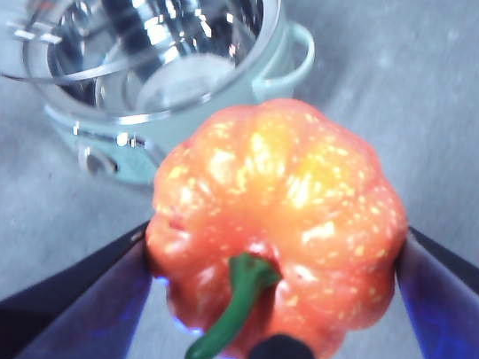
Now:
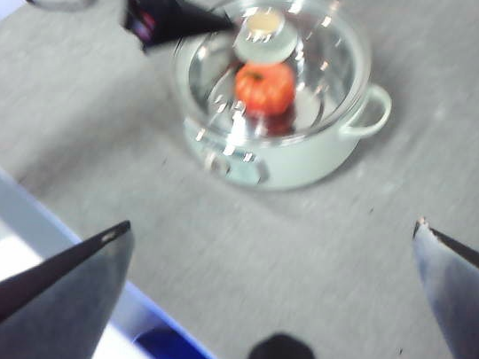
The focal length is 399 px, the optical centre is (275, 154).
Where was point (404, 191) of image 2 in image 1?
hidden
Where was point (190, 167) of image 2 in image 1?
[81, 176]
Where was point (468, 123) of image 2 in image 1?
[420, 66]
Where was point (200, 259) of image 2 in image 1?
hidden
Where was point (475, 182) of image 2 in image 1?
[438, 134]
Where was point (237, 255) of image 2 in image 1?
hidden
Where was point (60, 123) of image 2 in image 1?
out of view
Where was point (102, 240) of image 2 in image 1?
on the gripper
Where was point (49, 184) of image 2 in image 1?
out of view
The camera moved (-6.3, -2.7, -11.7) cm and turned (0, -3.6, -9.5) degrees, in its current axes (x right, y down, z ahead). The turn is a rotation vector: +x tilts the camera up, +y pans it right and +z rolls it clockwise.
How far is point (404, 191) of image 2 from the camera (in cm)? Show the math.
In image 1: hidden, so can't triangulate
Depth ≈ 53.2 cm
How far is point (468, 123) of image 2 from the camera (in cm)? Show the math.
In image 1: (420, 66)
Lens distortion: small
Without the rotation = (420, 66) rotated by (0, 3.6, 9.5) degrees = (462, 92)
Shift in y = 92 − 123 = -31 px
Pixels from centre = 92 − 154 = -62 px
Depth = (focal length × move down − pixels from centre × move ahead) ÷ shift = (399 × (-2.7) − (-62) × (-11.7)) ÷ (-31) = (-1077.3 − 725.4) ÷ (-31) = -1802.7 ÷ (-31) = 58.2 cm
